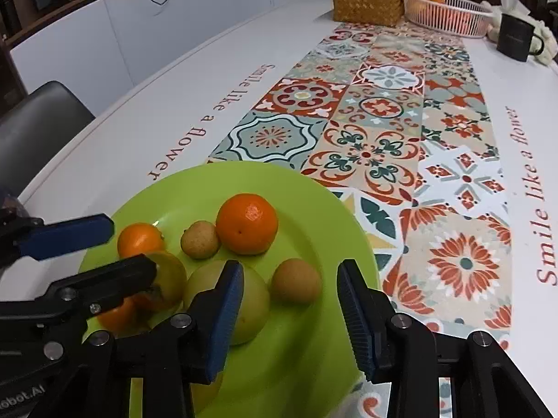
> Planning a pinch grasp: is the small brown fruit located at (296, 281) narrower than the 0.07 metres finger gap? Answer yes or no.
yes
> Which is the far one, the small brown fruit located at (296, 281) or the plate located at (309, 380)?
The small brown fruit is the more distant one.
